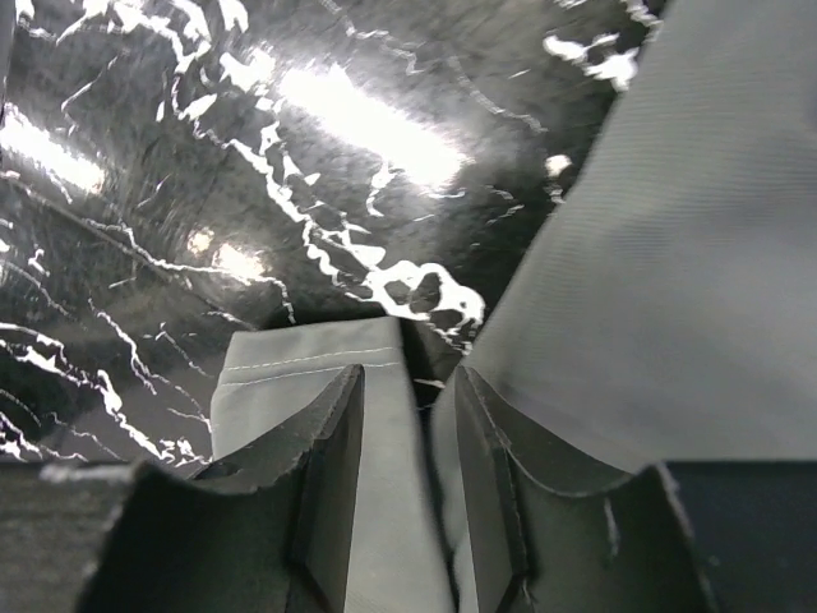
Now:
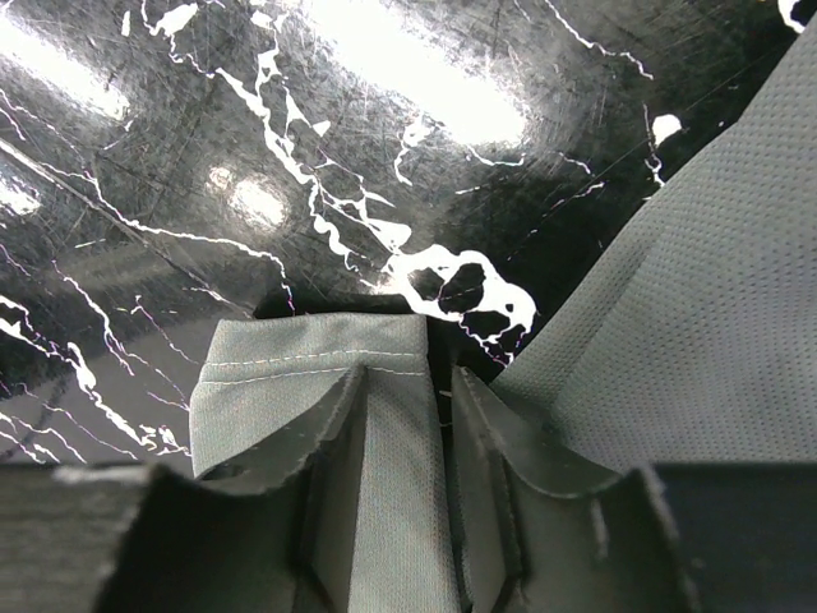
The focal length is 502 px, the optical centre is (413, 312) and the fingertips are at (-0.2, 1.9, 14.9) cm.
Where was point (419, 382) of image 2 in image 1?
[398, 372]
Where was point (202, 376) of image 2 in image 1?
[220, 379]
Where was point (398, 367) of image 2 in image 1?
[380, 361]
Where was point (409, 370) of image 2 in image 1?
[388, 363]
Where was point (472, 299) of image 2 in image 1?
[434, 301]
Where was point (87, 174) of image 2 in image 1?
[123, 225]
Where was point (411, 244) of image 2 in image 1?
[384, 262]
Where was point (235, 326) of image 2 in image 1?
[246, 336]
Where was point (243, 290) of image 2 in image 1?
[252, 310]
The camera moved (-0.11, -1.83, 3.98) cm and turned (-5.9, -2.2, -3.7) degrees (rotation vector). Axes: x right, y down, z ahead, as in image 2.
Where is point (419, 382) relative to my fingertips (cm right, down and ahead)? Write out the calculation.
In image 1: (398, 372)
Lens distortion: small
Without the rotation = (398, 372) rotated by (5.9, 2.2, 3.7) degrees = (415, 320)
Parallax in y = 320 - 382 = -62 px
Pixels from centre = 320 - 312 = 8 px
Depth = (focal length * move down - pixels from centre * move ahead) / parallax = (502 * (-1.83) - 8 * 3.98) / (-62) = (-918.66 - 31.84) / (-62) = -950.5 / (-62) = 15.3 cm
Right of the camera = (x - centre x) * depth / focal length = (419 - 413) * 15.3 / 502 = 0.2 cm
Down from the camera = (y - centre y) * depth / focal length = (382 - 312) * 15.3 / 502 = 2.1 cm
From the fingertips = (right, down, depth) - fingertips = (0.2, 2.1, 15.3) - (-0.2, 1.9, 14.9) = (0.4, 0.2, 0.4) cm
Would closing now pinch that exact spot? yes
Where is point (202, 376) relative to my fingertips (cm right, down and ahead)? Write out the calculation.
In image 1: (220, 379)
Lens distortion: small
Without the rotation = (220, 379) rotated by (5.9, 2.2, 3.7) degrees = (241, 315)
Parallax in y = 315 - 376 = -61 px
Pixels from centre = 315 - 312 = 3 px
Depth = (focal length * move down - pixels from centre * move ahead) / parallax = (502 * (-1.83) - 3 * 3.98) / (-61) = (-918.66 - 11.94) / (-61) = -930.6 / (-61) = 15.3 cm
Right of the camera = (x - centre x) * depth / focal length = (202 - 413) * 15.3 / 502 = -6.4 cm
Down from the camera = (y - centre y) * depth / focal length = (376 - 312) * 15.3 / 502 = 2.0 cm
From the fingertips = (right, down, depth) - fingertips = (-6.4, 2.0, 15.3) - (-0.2, 1.9, 14.9) = (-6.2, 0.1, 0.4) cm
Would closing now pinch that exact spot? no
